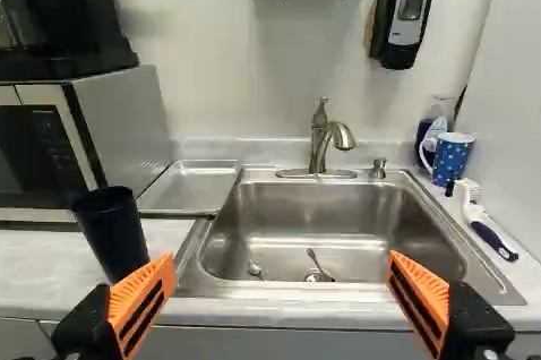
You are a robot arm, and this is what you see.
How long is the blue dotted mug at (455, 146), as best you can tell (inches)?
It's 5.4 inches long.
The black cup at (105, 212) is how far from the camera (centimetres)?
About 39.9 centimetres from the camera.
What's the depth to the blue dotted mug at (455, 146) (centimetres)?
Close to 71.8 centimetres.
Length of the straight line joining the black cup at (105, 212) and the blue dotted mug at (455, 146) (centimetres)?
Straight line: 81.3 centimetres.
